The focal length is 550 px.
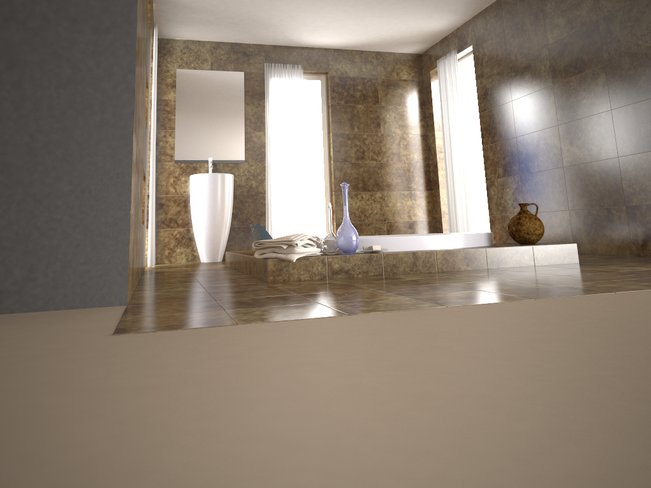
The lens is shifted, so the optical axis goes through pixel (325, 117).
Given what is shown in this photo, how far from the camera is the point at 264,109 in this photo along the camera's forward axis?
6436 mm

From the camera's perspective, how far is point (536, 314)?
5.06 ft

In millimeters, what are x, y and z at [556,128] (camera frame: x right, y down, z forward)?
(1972, 88, 4687)

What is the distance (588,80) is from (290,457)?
4344 millimetres

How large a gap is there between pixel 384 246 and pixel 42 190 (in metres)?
1.93

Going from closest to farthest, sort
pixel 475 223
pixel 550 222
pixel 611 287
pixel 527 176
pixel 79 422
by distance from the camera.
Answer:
pixel 79 422 → pixel 611 287 → pixel 550 222 → pixel 527 176 → pixel 475 223

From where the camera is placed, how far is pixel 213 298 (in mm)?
2281

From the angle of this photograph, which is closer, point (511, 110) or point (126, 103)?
point (126, 103)

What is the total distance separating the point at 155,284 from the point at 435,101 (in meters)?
4.58

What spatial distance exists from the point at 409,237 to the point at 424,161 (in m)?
3.62

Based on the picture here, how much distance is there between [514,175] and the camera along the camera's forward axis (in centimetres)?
523

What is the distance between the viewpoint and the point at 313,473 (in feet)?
1.89

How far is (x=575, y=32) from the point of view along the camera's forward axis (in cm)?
450

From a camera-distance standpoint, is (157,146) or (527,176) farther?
(157,146)

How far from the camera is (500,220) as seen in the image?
17.8ft

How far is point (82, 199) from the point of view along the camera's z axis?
7.16ft

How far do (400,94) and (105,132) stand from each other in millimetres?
5082

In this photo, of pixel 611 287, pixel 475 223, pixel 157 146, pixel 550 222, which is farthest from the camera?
pixel 475 223

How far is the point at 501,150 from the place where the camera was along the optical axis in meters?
5.44

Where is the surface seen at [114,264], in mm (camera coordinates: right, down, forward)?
(-831, 580, 2168)

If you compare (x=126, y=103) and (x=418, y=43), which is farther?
(x=418, y=43)

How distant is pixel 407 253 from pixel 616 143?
6.52 feet

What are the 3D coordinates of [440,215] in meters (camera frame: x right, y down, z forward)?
(1.38, 1.17, 6.59)
